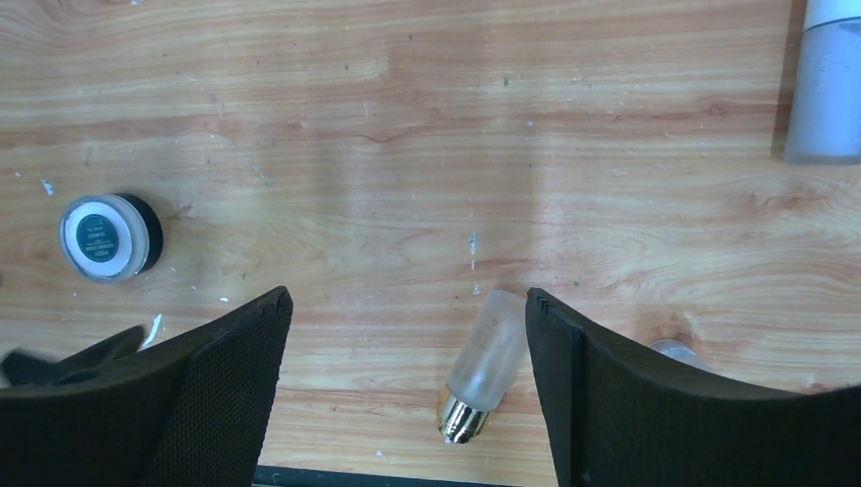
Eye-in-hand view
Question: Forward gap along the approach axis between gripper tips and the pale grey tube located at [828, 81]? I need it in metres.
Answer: Looks like 0.125 metres.

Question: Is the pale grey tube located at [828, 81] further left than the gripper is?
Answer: No.

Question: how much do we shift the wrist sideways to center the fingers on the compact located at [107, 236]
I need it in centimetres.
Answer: It's 22.0 centimetres left.

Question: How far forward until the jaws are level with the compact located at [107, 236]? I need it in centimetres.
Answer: 11.8 centimetres in the pointing direction.

